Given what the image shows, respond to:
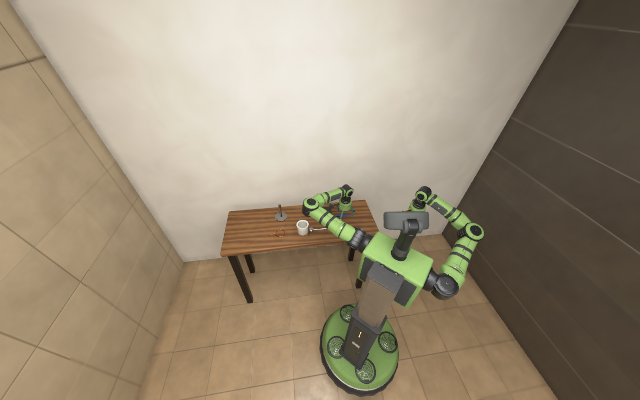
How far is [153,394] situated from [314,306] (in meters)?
1.245

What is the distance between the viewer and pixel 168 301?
6.521ft

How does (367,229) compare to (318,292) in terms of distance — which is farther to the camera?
(318,292)

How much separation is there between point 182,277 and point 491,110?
300.9cm

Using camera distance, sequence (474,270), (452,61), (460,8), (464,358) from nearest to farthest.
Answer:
1. (460,8)
2. (452,61)
3. (464,358)
4. (474,270)

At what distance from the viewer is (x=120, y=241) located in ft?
4.908

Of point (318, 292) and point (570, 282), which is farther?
point (318, 292)

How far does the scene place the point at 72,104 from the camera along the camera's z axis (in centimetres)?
123.6

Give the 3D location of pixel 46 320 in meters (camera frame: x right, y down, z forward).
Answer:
(-1.233, 0.543, 1.022)

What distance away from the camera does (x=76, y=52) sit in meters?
1.124

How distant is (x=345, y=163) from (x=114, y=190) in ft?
5.238

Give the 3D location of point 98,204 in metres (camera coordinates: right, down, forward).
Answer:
(-1.318, 0.027, 1.349)

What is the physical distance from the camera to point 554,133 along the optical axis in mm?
1471

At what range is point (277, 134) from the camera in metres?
1.563

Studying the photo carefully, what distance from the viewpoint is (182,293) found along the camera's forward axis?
2.076 m

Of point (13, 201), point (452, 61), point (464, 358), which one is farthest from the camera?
point (464, 358)

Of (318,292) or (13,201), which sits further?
(318,292)

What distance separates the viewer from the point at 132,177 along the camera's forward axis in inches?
63.53

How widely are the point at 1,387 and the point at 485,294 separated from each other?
9.939 ft

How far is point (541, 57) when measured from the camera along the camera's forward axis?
1485 millimetres

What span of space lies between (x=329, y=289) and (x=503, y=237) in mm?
1555

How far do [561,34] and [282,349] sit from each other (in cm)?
283.6

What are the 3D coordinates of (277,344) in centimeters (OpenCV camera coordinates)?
(-33.6, 114.1, 179.0)
